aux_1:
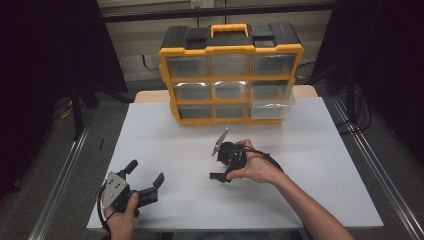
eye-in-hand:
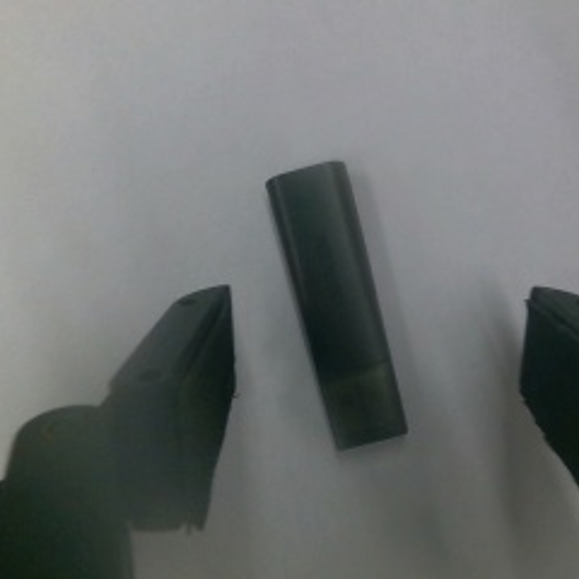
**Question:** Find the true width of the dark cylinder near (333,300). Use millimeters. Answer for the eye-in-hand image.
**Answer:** roughly 17 millimeters

